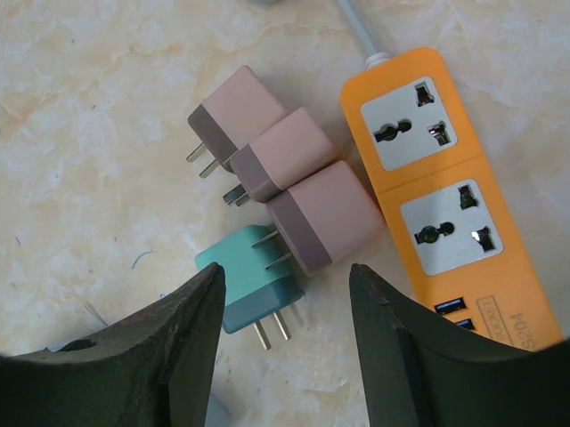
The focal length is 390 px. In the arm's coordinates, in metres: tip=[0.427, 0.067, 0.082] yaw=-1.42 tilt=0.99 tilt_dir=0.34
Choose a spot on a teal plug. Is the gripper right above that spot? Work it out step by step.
Teal plug: at (254, 280)
Going straight down, the gripper lands at: (308, 266)
Offset right in the image ≈ -0.030 m
Offset up in the image ≈ -0.008 m
Image right, in the arm's axes = (cos(yaw), sin(yaw)) = (cos(-1.42), sin(-1.42)) = (0.150, -0.989)
Image up, in the arm's axes = (-sin(yaw), cos(yaw)) = (0.989, 0.150)
Move = offset right × image right + offset up × image up = -0.030 × (0.150, -0.989) + (-0.008) × (0.989, 0.150) = (-0.012, 0.028) m
New position = tip + move = (0.427, 0.067) + (-0.012, 0.028) = (0.415, 0.095) m
Length of the move = √((-0.012)² + 0.028²) = 0.030 m
Lined up (within 0.02 m)? 0.030 ≥ 0.02, so no
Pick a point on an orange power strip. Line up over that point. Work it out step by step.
Orange power strip: at (448, 205)
Going straight down, the gripper lands at: (308, 266)
Offset right in the image ≈ 0.061 m
Offset up in the image ≈ 0.027 m
Image right, in the arm's axes = (cos(yaw), sin(yaw)) = (cos(-1.42), sin(-1.42)) = (0.150, -0.989)
Image up, in the arm's axes = (-sin(yaw), cos(yaw)) = (0.989, 0.150)
Move = offset right × image right + offset up × image up = 0.061 × (0.150, -0.989) + 0.027 × (0.989, 0.150) = (0.036, -0.056) m
New position = tip + move = (0.427, 0.067) + (0.036, -0.056) = (0.463, 0.011) m
Length of the move = √(0.036² + (-0.056)²) = 0.067 m
Lined up to begin with (within 0.02 m)? 0.067 ≥ 0.02, so no
